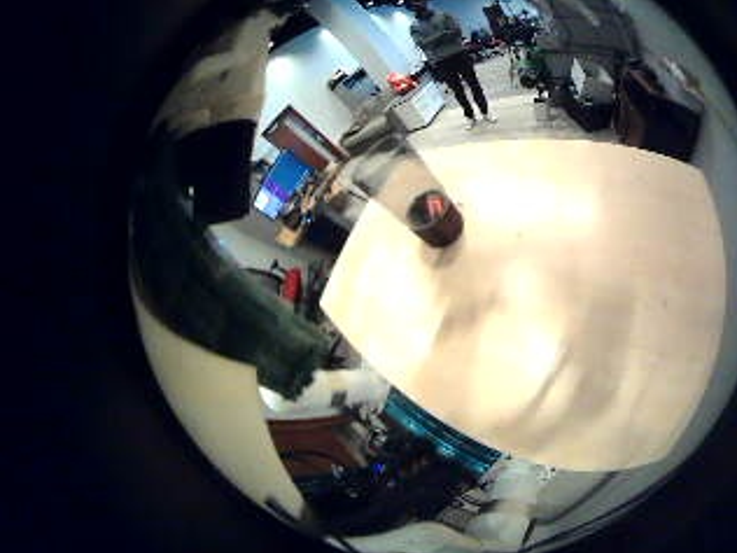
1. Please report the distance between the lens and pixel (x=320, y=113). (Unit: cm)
about 303.7 cm
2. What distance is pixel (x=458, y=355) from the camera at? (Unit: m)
about 0.303 m
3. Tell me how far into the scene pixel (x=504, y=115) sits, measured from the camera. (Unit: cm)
about 99.6 cm
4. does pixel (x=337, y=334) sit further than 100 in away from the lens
no
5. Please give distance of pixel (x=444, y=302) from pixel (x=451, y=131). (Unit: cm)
about 236.3 cm
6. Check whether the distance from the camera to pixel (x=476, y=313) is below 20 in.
yes
